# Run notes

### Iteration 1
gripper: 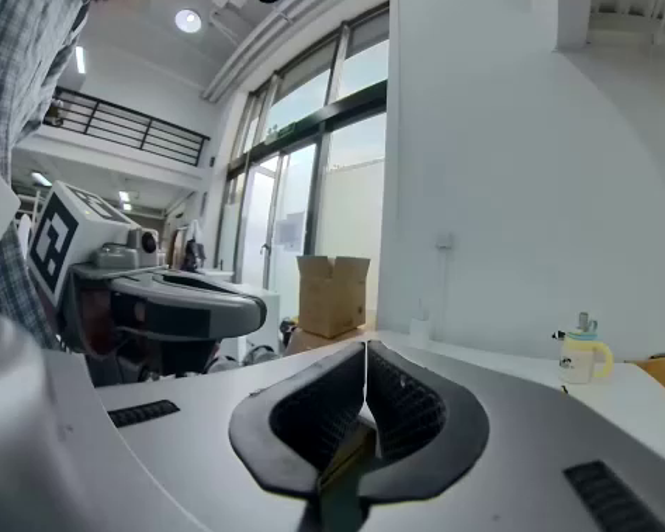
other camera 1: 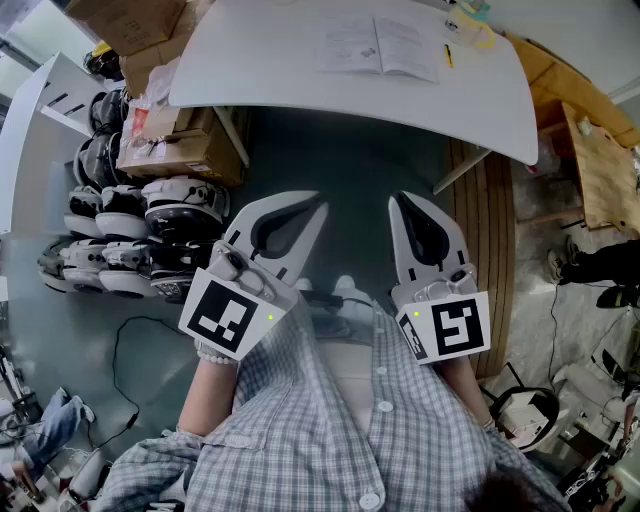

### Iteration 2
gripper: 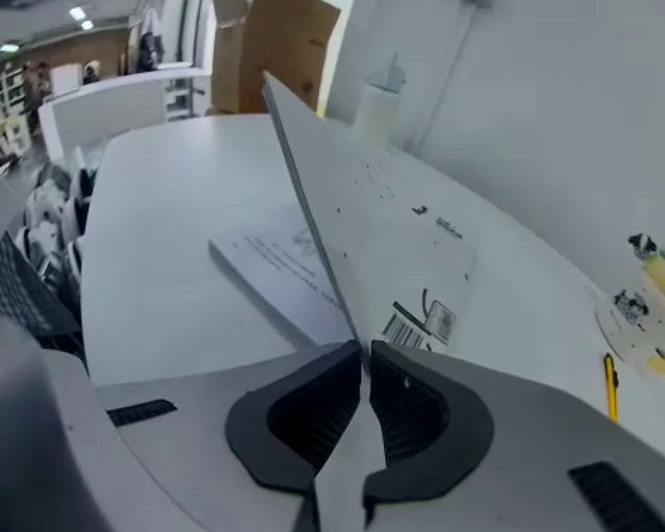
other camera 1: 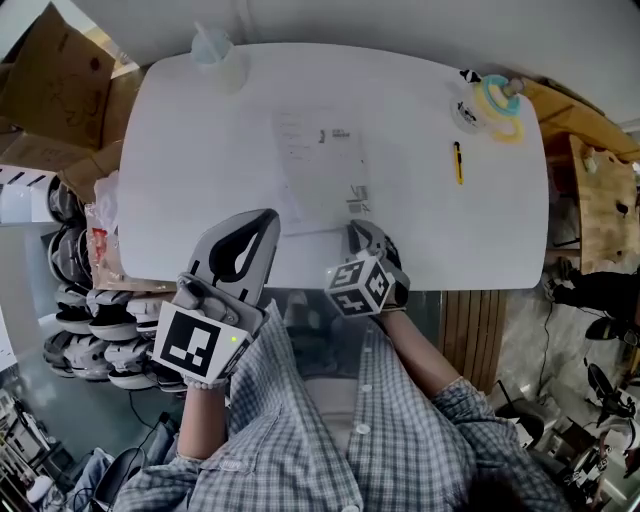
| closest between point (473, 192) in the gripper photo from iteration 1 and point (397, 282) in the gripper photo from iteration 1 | point (473, 192) in the gripper photo from iteration 1 |
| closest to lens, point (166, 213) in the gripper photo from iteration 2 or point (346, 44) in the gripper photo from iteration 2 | point (166, 213) in the gripper photo from iteration 2 |
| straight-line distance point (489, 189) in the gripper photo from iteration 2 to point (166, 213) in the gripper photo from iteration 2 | 26in |
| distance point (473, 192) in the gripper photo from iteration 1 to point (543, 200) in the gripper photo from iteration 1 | 13in |
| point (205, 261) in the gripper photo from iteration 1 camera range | 147in |
